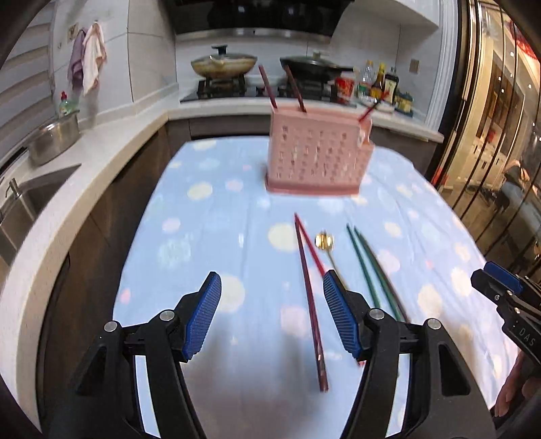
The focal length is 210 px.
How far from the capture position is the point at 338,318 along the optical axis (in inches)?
3.38

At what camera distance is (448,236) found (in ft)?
1.037

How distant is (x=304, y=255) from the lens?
0.270 m

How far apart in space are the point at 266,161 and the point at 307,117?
0.186m

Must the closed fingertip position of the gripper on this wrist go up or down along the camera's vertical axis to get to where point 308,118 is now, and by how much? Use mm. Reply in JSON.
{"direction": "up", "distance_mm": 179}

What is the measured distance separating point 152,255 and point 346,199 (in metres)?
0.336

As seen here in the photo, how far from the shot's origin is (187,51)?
85.1cm

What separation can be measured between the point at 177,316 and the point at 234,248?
20.2cm

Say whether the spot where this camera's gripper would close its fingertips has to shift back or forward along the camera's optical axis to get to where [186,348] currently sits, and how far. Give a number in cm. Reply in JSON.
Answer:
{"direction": "back", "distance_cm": 7.3}

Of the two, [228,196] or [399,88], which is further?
[399,88]

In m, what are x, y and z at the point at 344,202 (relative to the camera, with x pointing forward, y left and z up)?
(0.360, -0.133, 0.030)

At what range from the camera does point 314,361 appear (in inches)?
6.82

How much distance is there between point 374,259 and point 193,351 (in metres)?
0.272

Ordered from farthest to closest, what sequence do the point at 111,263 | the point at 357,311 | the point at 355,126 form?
the point at 111,263 → the point at 355,126 → the point at 357,311

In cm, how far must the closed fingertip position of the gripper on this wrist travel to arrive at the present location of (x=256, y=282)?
11.6

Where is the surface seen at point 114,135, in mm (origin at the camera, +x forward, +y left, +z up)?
(452, 467, 251)

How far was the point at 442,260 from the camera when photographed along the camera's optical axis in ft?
0.889

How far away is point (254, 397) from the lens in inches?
5.62

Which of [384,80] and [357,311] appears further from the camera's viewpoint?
[384,80]

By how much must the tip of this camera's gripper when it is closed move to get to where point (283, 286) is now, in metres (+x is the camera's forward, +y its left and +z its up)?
(0.106, -0.015, -0.045)

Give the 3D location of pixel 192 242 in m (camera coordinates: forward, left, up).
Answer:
(0.272, 0.108, -0.032)

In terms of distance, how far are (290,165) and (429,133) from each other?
937 millimetres

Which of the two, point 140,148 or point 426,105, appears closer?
point 140,148

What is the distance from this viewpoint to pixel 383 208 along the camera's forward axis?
35.9 centimetres

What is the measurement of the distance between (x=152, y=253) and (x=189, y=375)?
169mm

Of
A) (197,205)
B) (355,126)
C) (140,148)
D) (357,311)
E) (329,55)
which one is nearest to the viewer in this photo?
(357,311)

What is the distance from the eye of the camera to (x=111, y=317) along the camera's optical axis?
0.314 m
